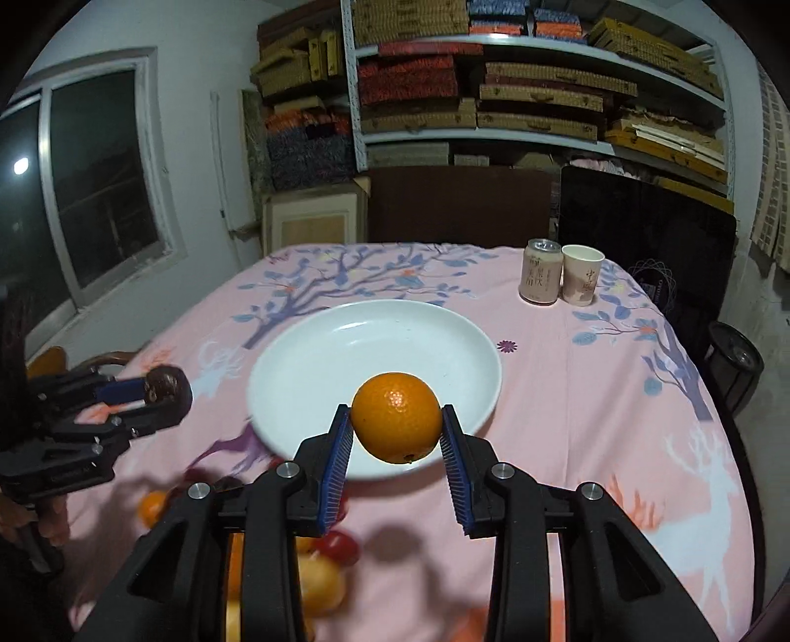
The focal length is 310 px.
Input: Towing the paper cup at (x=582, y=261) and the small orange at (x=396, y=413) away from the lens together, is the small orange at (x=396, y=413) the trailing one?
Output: yes
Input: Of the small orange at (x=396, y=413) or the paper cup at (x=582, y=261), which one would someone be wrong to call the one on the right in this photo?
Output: the small orange
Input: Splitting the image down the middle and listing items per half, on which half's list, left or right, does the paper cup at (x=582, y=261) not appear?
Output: left
